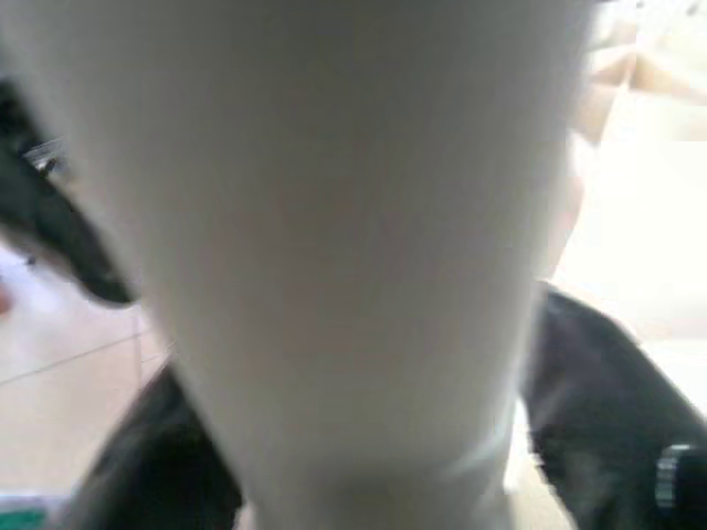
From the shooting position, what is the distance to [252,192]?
0.053m

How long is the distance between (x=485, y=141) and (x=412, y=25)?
0.016 metres

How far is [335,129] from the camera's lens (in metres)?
0.049

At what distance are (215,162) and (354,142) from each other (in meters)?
0.016

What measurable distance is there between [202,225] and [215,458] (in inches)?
1.33

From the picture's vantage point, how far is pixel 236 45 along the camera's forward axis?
47mm

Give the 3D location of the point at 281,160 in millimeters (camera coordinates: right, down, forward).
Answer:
(-8, -11, 51)

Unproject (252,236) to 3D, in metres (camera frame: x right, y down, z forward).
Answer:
(-0.013, -0.003, 0.056)

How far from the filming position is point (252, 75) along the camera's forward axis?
1.90 inches

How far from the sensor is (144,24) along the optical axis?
4.8 centimetres

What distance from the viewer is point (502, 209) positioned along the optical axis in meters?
0.058

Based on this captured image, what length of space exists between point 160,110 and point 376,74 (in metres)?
0.025

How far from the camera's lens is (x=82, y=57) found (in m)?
0.051

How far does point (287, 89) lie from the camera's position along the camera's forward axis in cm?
4.8

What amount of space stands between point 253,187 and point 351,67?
0.68 inches

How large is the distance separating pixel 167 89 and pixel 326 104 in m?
0.018

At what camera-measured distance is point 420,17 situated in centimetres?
4.6

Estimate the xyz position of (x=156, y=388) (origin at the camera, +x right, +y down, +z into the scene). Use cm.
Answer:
(-3.0, 1.9, 6.7)
